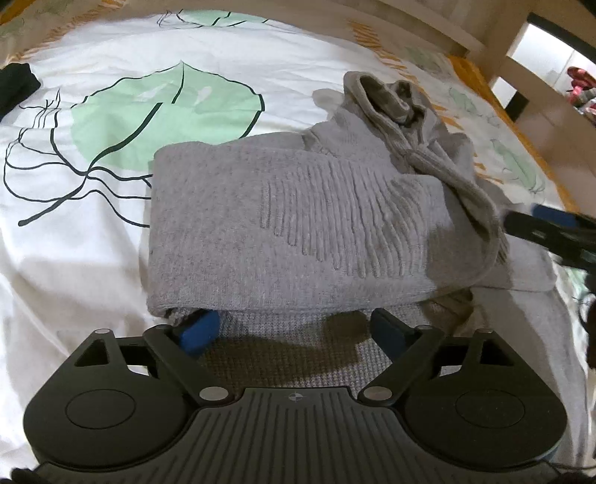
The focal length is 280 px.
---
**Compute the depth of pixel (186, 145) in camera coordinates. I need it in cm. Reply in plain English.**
From where the picture was taken, pixel (186, 145) is about 17.8cm away.

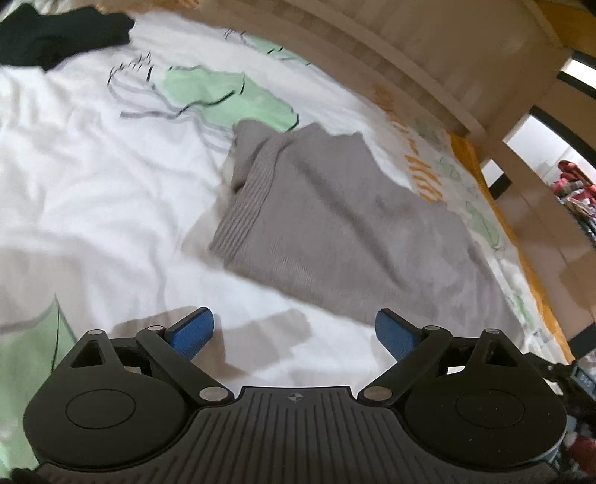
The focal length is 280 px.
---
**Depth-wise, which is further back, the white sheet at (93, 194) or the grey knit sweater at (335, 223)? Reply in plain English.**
Of the pair the white sheet at (93, 194) and the grey knit sweater at (335, 223), the one farther out is the grey knit sweater.

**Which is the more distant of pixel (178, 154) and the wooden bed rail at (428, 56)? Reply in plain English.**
Of pixel (178, 154) and the wooden bed rail at (428, 56), the one with the larger depth is the wooden bed rail at (428, 56).

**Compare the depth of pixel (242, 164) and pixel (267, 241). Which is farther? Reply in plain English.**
Between pixel (242, 164) and pixel (267, 241), the greater distance from the camera belongs to pixel (242, 164).

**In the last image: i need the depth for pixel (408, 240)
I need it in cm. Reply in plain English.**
The estimated depth of pixel (408, 240) from the camera is 26.1cm.

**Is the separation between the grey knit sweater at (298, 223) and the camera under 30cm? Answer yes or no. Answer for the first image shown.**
yes

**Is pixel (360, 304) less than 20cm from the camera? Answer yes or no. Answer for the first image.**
yes

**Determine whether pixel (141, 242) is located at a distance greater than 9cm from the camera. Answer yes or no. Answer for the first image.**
yes

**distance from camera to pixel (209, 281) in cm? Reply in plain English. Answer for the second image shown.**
The distance from the camera to pixel (209, 281) is 15.9cm.

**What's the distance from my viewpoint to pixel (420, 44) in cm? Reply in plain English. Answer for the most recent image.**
The distance between the lens and pixel (420, 44) is 83.4cm.

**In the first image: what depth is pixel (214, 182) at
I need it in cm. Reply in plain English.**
In camera coordinates, pixel (214, 182) has a depth of 16.3cm.

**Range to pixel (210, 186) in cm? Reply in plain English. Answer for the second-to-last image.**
Pixel (210, 186) lies at roughly 16.1cm from the camera.

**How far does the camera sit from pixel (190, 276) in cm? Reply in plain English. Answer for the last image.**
Pixel (190, 276) is at a depth of 15.5cm.

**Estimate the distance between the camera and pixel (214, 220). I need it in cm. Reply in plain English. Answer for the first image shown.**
The depth at pixel (214, 220) is 14.7cm.

